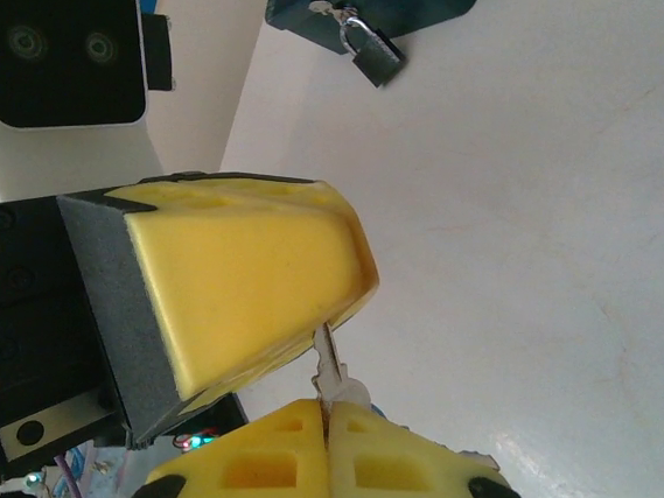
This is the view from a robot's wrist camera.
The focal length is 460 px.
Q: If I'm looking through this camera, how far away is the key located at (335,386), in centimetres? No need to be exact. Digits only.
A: 9
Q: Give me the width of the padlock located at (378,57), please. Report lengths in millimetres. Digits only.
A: 30
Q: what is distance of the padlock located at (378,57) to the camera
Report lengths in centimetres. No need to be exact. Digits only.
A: 33
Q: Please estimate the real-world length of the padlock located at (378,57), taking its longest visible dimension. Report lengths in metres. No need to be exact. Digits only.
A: 0.05
